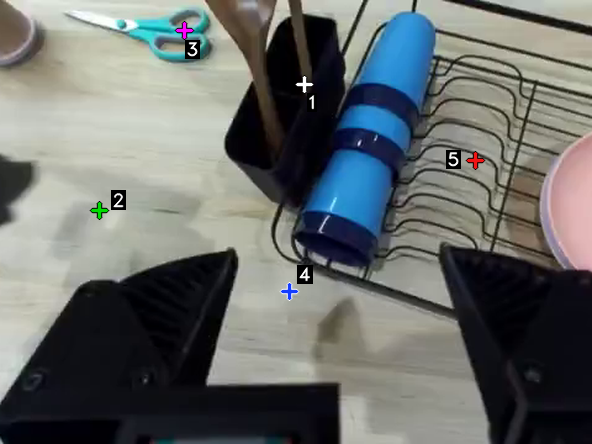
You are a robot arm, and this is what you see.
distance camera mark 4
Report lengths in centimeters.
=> It's 46.6 cm away.
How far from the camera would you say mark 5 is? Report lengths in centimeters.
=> 47.5 cm or so.
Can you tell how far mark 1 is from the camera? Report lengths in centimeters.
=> Around 43.8 cm.
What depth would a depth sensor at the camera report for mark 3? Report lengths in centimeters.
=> 56.9 cm or so.
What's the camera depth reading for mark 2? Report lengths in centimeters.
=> Somewhere near 52.3 cm.
